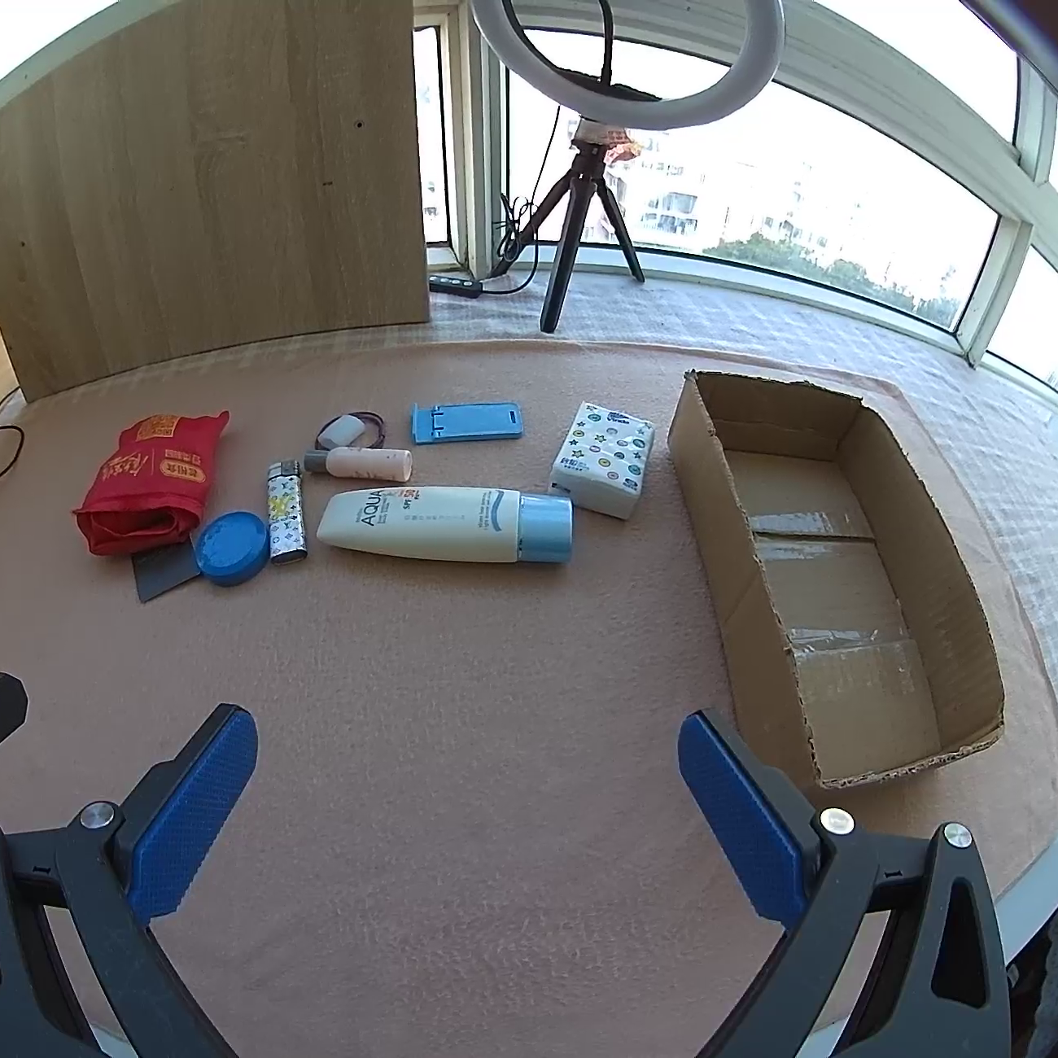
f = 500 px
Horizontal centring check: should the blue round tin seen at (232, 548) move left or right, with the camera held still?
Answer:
right
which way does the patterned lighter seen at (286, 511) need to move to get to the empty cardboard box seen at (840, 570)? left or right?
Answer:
right
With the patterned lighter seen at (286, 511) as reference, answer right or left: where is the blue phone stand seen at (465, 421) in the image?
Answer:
right
